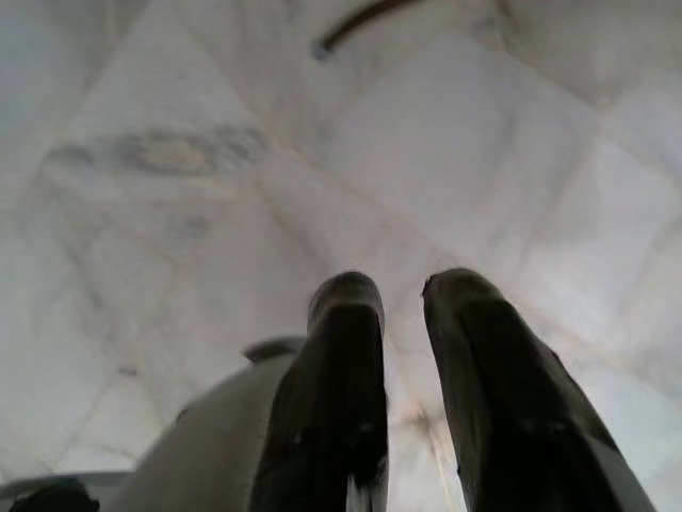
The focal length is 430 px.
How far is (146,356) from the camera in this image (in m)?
0.643

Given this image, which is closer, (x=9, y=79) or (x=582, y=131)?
(x=582, y=131)

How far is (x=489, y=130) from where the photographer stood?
599 mm

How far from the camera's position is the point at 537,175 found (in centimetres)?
58.7

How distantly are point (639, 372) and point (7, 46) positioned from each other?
1.240m

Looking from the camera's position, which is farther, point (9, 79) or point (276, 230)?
point (9, 79)

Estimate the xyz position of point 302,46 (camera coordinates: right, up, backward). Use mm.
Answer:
(-59, 312, -638)

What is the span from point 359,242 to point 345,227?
3.0cm

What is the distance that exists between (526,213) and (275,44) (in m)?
0.450

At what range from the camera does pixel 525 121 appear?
23.37 inches

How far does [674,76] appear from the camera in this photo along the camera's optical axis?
576 millimetres

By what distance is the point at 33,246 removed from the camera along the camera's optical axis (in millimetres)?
704

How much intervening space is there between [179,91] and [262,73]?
153mm

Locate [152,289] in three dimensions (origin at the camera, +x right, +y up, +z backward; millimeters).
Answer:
(-287, -56, -647)

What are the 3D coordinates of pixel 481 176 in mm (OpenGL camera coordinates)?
(197, 108, -596)

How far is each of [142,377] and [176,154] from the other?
347 mm

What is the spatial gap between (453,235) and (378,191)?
12.2 centimetres

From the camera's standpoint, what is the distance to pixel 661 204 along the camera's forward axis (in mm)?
565

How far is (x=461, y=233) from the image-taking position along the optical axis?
23.42 inches

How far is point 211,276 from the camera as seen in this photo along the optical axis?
0.635 meters
